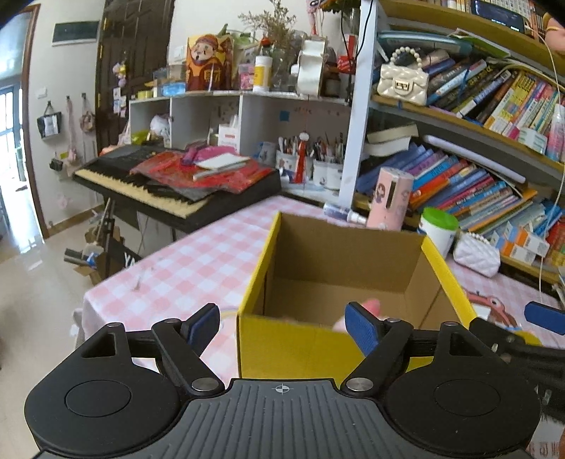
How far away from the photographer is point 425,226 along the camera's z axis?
521mm

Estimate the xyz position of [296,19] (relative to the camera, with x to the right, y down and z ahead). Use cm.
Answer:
(4.5, -81.8, 70.4)

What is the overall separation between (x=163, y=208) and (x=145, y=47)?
4.787 feet

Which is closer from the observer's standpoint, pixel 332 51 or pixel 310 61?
pixel 310 61

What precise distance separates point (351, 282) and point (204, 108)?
1075 mm

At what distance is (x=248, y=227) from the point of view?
583mm

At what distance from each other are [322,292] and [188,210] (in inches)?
15.12

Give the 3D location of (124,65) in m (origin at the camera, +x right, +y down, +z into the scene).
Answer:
(-1.154, -1.290, 1.321)

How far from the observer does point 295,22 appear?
0.712 metres

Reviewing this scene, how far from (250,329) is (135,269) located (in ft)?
1.023

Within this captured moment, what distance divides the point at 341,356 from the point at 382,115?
69.0cm

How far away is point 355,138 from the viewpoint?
0.602 metres

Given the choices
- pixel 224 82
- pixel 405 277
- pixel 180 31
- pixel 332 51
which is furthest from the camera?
pixel 180 31

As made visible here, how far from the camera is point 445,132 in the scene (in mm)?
580

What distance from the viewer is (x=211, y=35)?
0.696 meters

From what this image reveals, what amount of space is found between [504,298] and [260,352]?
551 millimetres

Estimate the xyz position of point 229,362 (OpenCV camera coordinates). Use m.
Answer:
(-0.065, 0.141, 0.287)

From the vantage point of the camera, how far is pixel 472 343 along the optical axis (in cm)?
7.2

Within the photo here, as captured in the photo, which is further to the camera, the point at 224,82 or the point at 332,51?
the point at 224,82

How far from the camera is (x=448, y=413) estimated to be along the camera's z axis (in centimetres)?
4.2

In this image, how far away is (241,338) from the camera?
0.216 meters

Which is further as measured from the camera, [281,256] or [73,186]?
[73,186]

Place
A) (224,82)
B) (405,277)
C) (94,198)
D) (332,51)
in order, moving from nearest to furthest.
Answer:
(405,277) → (332,51) → (224,82) → (94,198)
